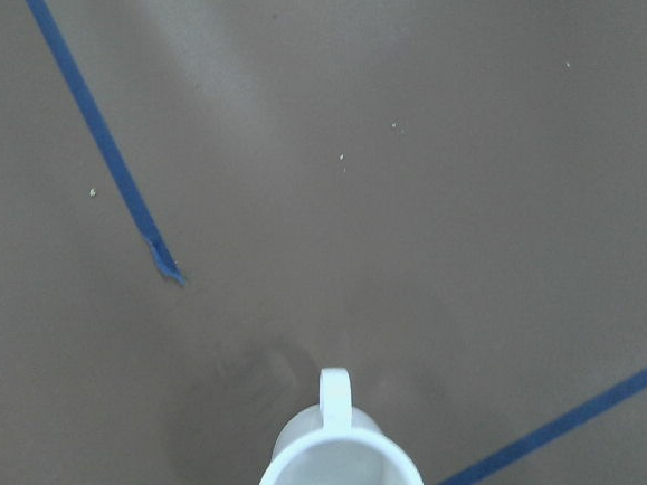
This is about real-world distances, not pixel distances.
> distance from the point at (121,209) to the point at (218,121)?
approximately 69 millimeters
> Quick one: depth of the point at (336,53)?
approximately 282 millimeters
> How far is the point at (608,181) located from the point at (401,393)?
approximately 161 millimeters
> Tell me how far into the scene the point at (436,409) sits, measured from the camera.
approximately 275 millimeters
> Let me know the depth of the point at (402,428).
approximately 273 millimeters
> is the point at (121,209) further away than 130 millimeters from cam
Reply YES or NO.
YES
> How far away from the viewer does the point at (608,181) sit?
approximately 287 millimeters
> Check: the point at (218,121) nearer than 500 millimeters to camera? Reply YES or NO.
YES
